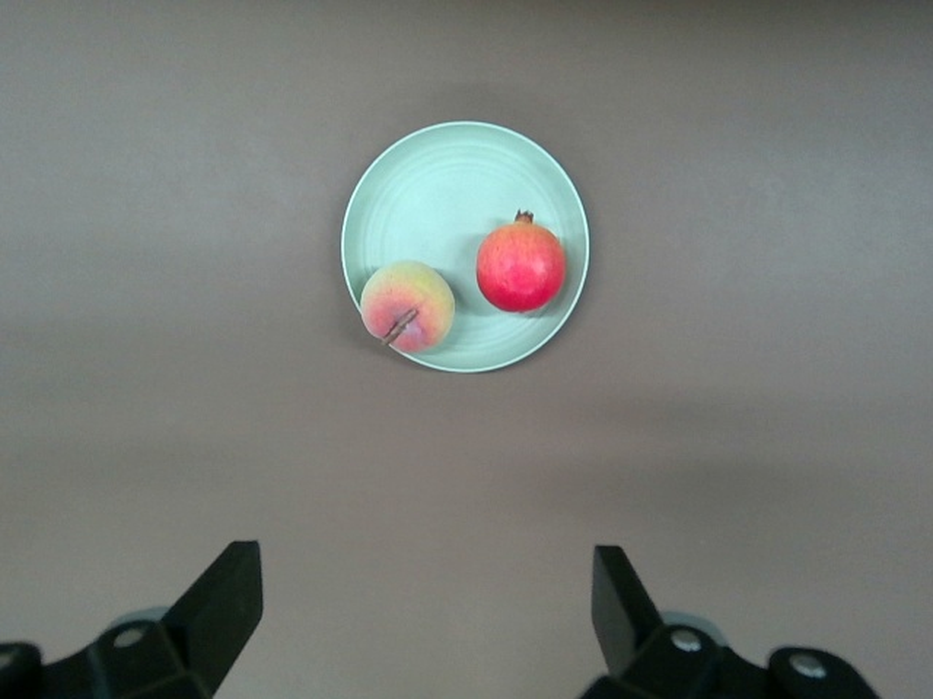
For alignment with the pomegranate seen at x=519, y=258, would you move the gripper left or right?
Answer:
right
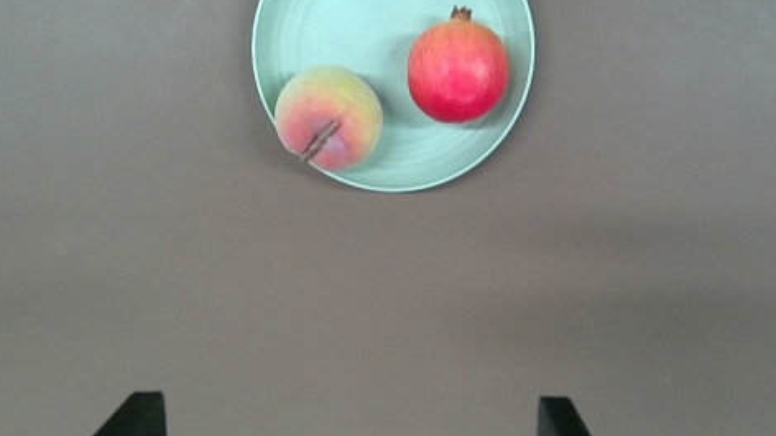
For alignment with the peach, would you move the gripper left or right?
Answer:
left
